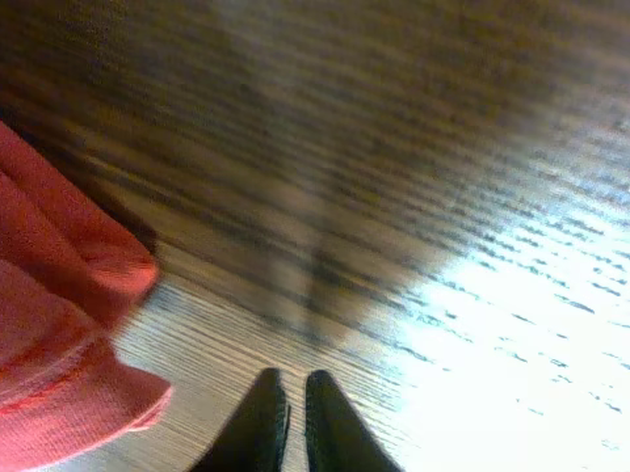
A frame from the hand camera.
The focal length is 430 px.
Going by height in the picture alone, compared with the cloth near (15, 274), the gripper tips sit lower.
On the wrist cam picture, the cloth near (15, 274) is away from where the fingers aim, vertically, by 2.3 cm up.
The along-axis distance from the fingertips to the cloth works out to 1.0 cm.
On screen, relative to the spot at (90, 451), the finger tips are higher.
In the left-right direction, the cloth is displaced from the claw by 6.2 cm left.
